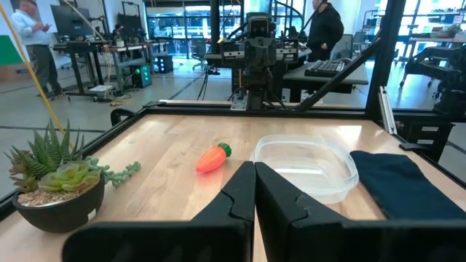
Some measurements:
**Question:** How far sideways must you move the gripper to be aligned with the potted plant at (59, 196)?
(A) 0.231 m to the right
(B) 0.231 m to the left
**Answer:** B

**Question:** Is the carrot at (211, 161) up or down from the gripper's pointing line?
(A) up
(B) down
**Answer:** B

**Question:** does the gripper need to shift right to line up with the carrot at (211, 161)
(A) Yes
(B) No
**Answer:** B

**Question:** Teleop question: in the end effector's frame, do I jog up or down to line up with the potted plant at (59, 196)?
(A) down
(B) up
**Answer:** A

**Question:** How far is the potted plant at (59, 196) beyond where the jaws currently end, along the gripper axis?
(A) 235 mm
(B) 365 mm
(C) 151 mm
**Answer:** C

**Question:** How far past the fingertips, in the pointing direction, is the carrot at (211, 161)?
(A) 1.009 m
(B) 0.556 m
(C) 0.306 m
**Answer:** C

